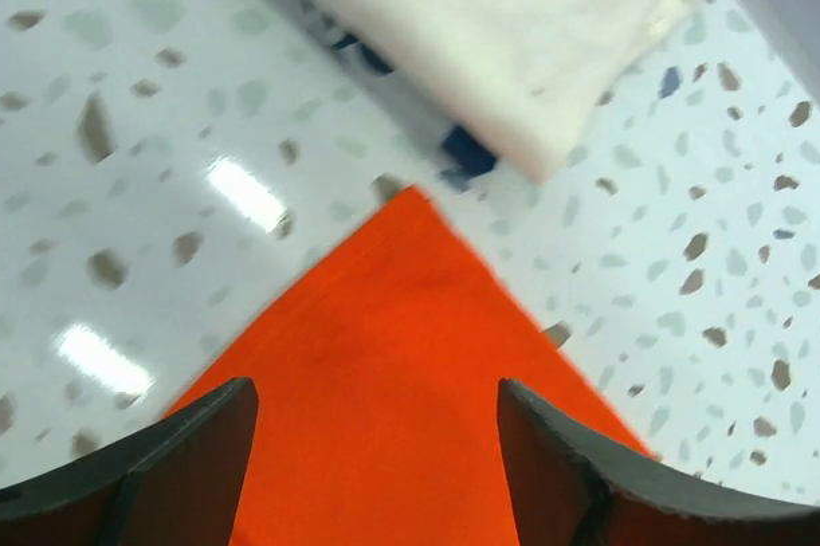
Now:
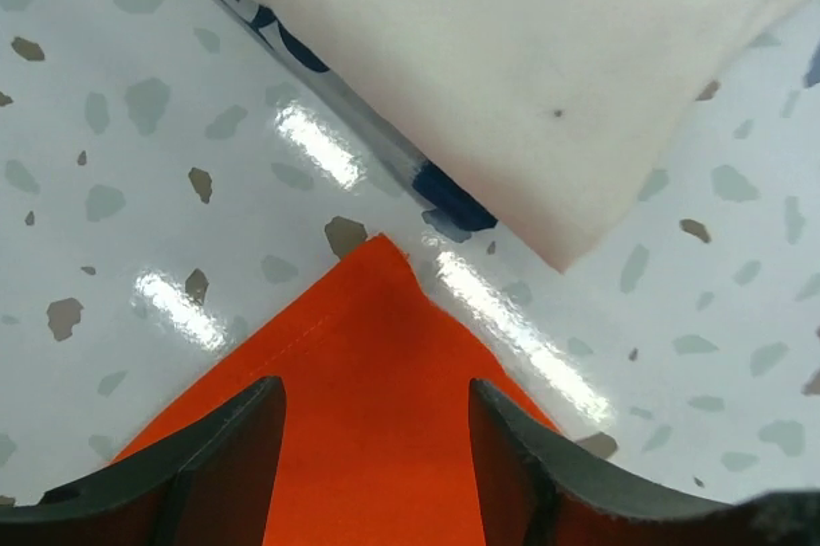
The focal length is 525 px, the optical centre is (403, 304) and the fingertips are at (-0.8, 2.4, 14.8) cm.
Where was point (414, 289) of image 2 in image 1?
[435, 222]
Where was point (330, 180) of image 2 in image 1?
[377, 150]
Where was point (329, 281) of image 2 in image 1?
[377, 218]
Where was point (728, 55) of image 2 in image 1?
[618, 71]
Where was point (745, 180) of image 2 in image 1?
[633, 154]
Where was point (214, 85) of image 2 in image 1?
[298, 85]
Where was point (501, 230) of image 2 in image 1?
[497, 171]
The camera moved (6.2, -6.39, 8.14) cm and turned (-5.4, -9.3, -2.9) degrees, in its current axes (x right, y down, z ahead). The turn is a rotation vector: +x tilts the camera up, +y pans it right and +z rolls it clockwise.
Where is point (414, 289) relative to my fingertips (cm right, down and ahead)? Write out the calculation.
Match in image 1: (435, 222)
Lens distortion: small
Corrected for the turn = (435, 222) rotated by (5.4, 9.3, 2.9) degrees = (529, 172)
Shift in y = 172 - 289 = -117 px
Pixels from centre = 172 - 304 = -132 px
Depth = (focal length * move down - pixels from centre * move ahead) / shift = (525 * (-6.39) - (-132) * 8.14) / (-117) = (-3354.75 - (-1074.48)) / (-117) = -2280.27 / (-117) = 19.5 cm
Right of the camera = (x - centre x) * depth / focal length = (414 - 403) * 19.5 / 525 = 0.4 cm
Down from the camera = (y - centre y) * depth / focal length = (289 - 304) * 19.5 / 525 = -0.6 cm
From the fingertips = (right, down, depth) - fingertips = (0.4, -0.6, 19.5) - (-0.8, 2.4, 14.8) = (1.2, -3.0, 4.7) cm
Is that point where the fingertips would close? no
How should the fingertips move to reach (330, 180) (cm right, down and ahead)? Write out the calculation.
Match in image 1: (377, 150)
Lens distortion: small
Corrected for the turn = (377, 150) rotated by (5.4, 9.3, 2.9) degrees = (473, 94)
Shift in x = 473 - 330 = 143 px
Pixels from centre = 473 - 403 = 70 px
Depth = (focal length * move right - pixels from centre * move ahead) / shift = (525 * 6.2 - 70 * 8.14) / 143 = (3255 - 569.8) / 143 = 2685.2 / 143 = 18.8 cm
Right of the camera = (x - centre x) * depth / focal length = (330 - 403) * 18.8 / 525 = -2.6 cm
Down from the camera = (y - centre y) * depth / focal length = (180 - 304) * 18.8 / 525 = -4.4 cm
From the fingertips = (right, down, depth) - fingertips = (-2.6, -4.4, 18.8) - (-0.8, 2.4, 14.8) = (-1.8, -6.8, 4.0) cm
Is that point where the fingertips would close? no
